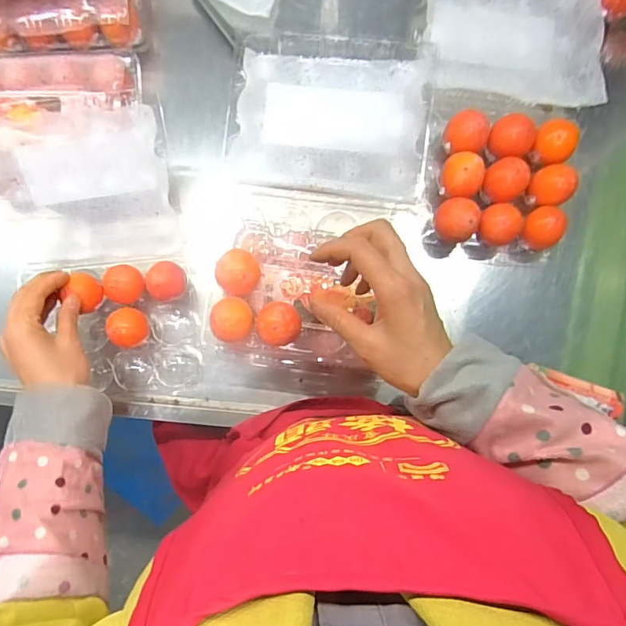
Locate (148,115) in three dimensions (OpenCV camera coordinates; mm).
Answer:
(-161, -185, 491)

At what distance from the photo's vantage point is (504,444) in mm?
350

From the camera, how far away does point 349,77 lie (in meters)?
0.528

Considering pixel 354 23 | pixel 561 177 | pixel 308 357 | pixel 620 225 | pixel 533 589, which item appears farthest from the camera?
pixel 620 225

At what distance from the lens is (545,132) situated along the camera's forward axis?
1.825 ft

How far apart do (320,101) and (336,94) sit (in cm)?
1.7

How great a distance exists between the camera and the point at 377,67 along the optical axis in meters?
0.524

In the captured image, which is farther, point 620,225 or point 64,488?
point 620,225

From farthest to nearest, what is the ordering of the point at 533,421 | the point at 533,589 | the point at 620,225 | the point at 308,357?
the point at 620,225 > the point at 308,357 > the point at 533,421 > the point at 533,589

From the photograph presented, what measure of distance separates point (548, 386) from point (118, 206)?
1.491 ft

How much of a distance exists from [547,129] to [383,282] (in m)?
0.311

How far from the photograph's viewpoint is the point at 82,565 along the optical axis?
35.0 centimetres

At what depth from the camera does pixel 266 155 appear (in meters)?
0.513

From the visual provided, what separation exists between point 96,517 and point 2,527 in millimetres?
75

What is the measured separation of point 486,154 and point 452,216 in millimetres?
97

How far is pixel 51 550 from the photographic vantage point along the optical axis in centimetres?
33.6

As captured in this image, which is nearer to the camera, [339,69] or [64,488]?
[64,488]

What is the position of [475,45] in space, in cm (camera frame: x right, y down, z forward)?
(17.4, -28.4, 59.5)

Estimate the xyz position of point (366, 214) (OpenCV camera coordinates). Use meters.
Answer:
(0.058, -0.105, 0.579)

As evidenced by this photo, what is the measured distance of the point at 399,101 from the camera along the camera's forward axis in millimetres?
517

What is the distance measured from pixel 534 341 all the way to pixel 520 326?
0.023 meters

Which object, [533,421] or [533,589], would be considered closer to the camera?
[533,589]

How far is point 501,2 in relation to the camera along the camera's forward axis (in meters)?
0.602
